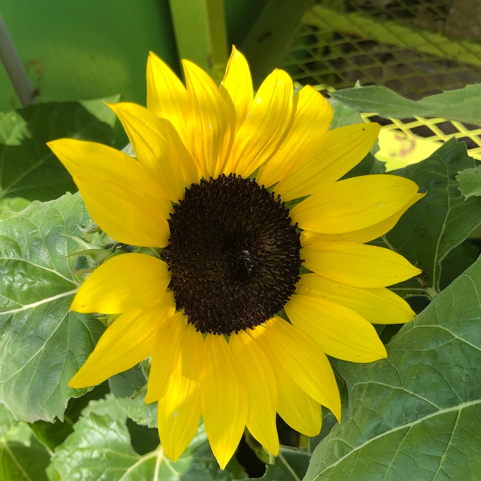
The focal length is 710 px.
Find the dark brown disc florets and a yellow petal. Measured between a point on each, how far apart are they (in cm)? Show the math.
Dark brown disc florets: at (231, 254), depth: about 28.0 cm
Yellow petal: at (181, 398), depth: about 27.0 cm
Difference across the image: about 5.7 cm
Depth difference = 28.0 - 27.0 = 1.0 cm
Straight-line distance = sqrt(difference across the image^2 + depth difference^2) = sqrt(5.7^2 + 1.0^2) = 5.8 cm
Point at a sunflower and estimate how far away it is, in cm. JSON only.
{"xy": [236, 253], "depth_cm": 28.0}
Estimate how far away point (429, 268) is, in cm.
32.5
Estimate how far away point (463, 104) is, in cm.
25.9
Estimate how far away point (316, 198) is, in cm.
28.8
